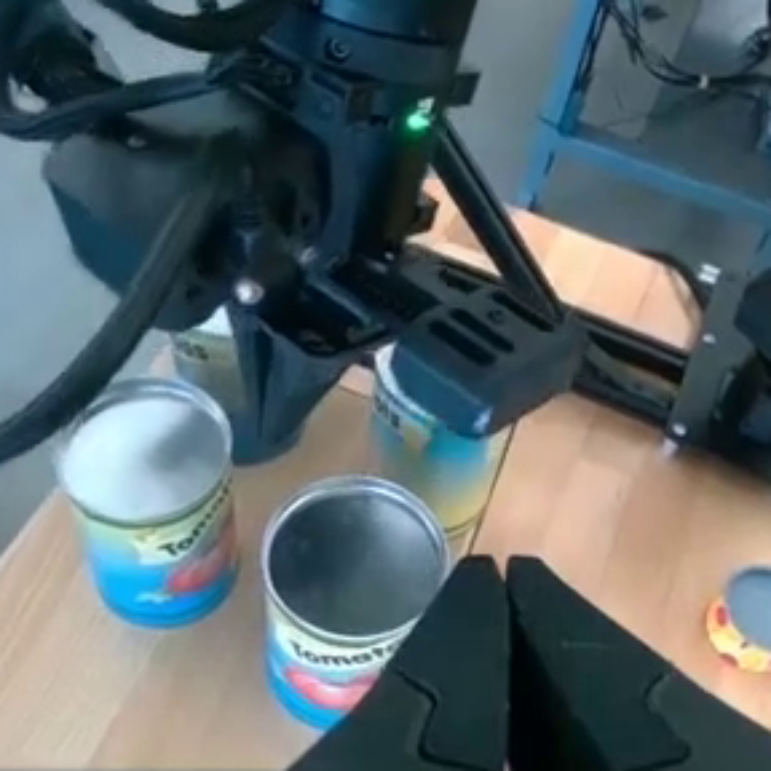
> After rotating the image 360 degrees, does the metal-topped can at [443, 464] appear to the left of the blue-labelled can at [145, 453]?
no
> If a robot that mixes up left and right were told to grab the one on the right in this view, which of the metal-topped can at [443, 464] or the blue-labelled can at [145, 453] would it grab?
the blue-labelled can
